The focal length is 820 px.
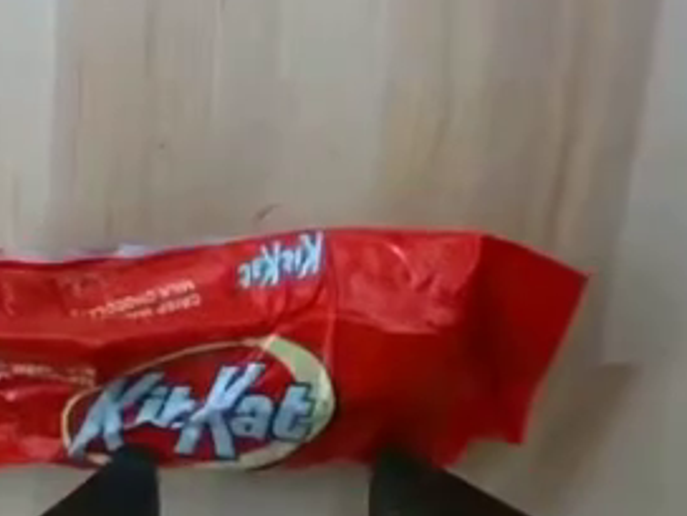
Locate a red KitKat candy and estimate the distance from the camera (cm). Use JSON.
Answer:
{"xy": [210, 357], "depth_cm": 9.8}

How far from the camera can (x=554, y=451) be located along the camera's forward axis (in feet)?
0.395

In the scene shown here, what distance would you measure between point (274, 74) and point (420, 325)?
0.038 meters

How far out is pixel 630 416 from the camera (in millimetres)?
122

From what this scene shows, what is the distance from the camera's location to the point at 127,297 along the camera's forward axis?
3.80 inches

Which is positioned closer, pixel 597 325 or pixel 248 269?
pixel 248 269

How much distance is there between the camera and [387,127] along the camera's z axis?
0.113 m

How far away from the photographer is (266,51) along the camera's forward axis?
0.110m

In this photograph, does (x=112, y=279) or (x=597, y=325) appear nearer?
(x=112, y=279)

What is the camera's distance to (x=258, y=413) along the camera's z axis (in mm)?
98

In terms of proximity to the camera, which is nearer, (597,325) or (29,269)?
(29,269)

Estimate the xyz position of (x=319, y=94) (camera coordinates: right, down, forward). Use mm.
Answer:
(-4, -21, 111)

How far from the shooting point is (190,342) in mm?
97

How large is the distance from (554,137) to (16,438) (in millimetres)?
80

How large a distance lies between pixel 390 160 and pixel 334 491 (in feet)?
0.153

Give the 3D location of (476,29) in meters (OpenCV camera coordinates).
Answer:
(0.016, -0.029, 0.114)

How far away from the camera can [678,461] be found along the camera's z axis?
0.404ft

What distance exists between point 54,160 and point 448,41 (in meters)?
0.054
